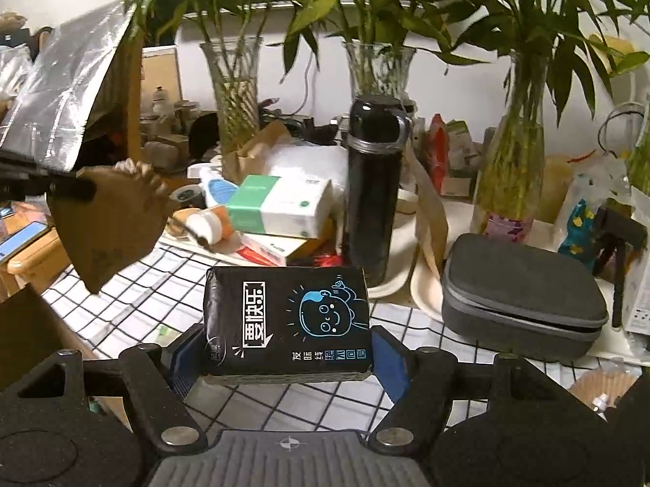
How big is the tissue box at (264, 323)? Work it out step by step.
Real size ≈ 5.8 cm
Edge pixels: (205, 324), (368, 323)
Size in pixels = sqrt((368 - 205)^2 + (324 - 323)^2) = 163 px
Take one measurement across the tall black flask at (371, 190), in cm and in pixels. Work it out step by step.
Real size ≈ 5.8 cm
Edge pixels: (348, 187), (397, 194)
Size in pixels = sqrt((397 - 348)^2 + (194 - 187)^2) = 49 px
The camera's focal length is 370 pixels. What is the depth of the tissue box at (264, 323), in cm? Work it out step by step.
Distance from the camera = focal length * real size / size in pixels = 370 * 5.8 / 163 = 13.2 cm
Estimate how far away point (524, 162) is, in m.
0.45
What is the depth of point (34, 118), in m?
0.70
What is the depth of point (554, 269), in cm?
36.6
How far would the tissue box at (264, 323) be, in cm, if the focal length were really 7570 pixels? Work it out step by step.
Distance from the camera = focal length * real size / size in pixels = 7570 * 5.8 / 163 = 269.4 cm
